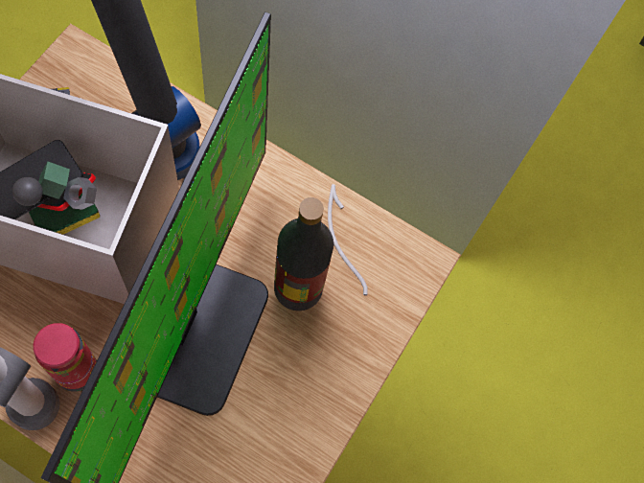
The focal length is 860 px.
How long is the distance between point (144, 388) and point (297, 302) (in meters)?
0.298

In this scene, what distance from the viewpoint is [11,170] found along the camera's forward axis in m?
1.230

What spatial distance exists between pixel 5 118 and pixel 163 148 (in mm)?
286

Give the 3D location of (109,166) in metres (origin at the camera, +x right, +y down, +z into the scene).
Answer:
(-0.332, -0.117, 1.338)

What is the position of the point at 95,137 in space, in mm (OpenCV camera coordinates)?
(-333, -153, 1257)

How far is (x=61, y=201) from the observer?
1.224 m

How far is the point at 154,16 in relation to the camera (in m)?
2.445

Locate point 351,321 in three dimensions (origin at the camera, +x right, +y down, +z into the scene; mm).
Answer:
(45, 122, 1313)

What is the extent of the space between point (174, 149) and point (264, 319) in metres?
0.297

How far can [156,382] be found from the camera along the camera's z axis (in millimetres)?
1121

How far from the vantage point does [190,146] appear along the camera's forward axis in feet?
4.472

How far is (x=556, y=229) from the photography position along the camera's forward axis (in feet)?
7.531

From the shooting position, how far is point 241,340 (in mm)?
1278

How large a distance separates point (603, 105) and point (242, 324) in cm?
156.7

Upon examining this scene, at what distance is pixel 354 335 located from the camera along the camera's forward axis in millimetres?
1305

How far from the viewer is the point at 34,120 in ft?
4.147

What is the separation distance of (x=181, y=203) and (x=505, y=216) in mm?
1536
